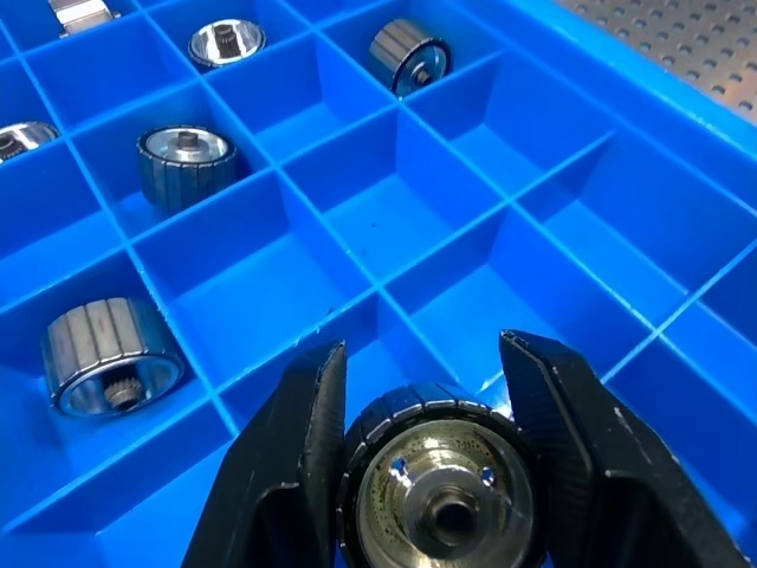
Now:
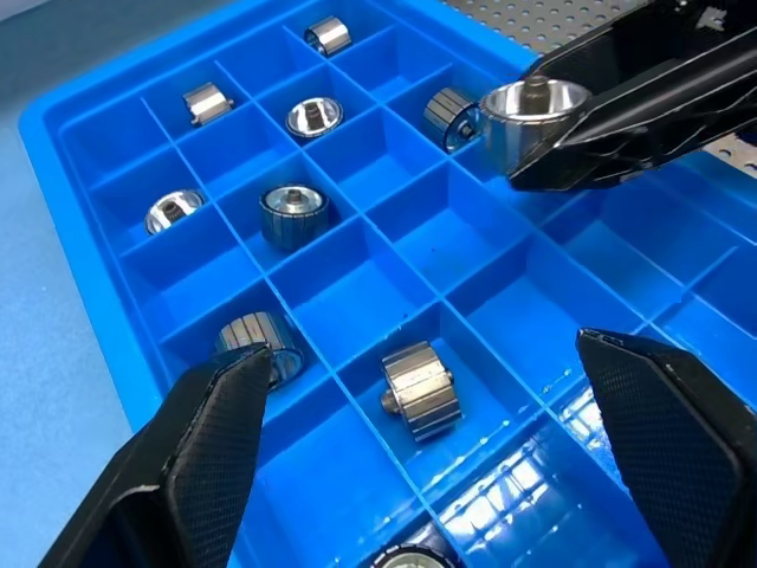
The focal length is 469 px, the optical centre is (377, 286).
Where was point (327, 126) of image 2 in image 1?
[243, 54]
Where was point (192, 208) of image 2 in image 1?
[35, 145]
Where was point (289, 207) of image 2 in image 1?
[179, 154]
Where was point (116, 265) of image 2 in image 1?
out of view
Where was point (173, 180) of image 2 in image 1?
[21, 109]
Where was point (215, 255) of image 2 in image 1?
[76, 215]
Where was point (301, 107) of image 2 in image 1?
[210, 28]
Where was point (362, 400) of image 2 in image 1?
hidden
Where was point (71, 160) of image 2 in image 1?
out of view
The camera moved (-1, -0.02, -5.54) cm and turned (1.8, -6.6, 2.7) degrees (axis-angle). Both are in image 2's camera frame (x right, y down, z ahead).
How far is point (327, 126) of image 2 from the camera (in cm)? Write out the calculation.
Same point in image 1: (243, 54)
Lens distortion: small
Without the rotation = (243, 54) rotated by (-1.8, 6.6, -2.7) degrees = (291, 83)
Parallax in y = 83 - 126 = -43 px
Pixels from centre = 83 - 286 = -203 px
Depth = (focal length · move down - pixels from centre · move ahead) / parallax = (469 · (-0.02) - (-203) · (-5.54)) / (-43) = (-9.38 - 1124.62) / (-43) = -1134 / (-43) = 26.4 cm
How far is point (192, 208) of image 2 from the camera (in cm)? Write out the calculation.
Same point in image 1: (35, 145)
Lens distortion: small
Without the rotation = (35, 145) rotated by (-1.8, 6.6, -2.7) degrees = (109, 184)
Parallax in x = 109 - 192 = -83 px
Pixels from centre = 109 - 377 = -268 px
Depth = (focal length · move right - pixels from centre · move ahead) / parallax = (469 · (-1) - (-268) · (-5.54)) / (-83) = (-469 - 1484.72) / (-83) = -1953.72 / (-83) = 23.5 cm
